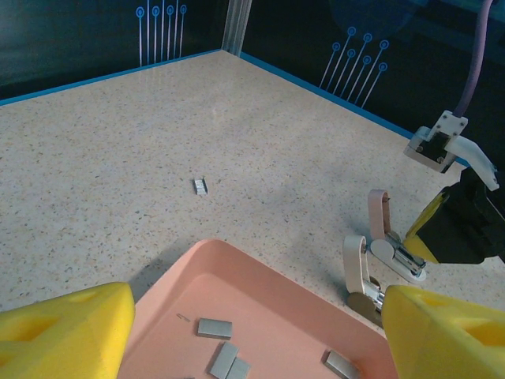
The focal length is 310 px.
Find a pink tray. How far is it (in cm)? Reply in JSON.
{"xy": [237, 268], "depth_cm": 26.8}
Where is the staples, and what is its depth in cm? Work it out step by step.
Position in the image: (215, 328)
Edges: (197, 326), (232, 331)
Span in pixels = sqrt((232 - 197)^2 + (331 - 326)^2) = 35 px
True span ≈ 2.8 cm
Distance = focal length * true span / span in pixels = 310 * 2.8 / 35 = 24.8 cm
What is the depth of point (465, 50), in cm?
55.5
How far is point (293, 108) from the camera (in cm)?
59.5
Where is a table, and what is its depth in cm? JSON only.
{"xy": [118, 159], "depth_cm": 37.0}
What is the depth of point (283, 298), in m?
0.258
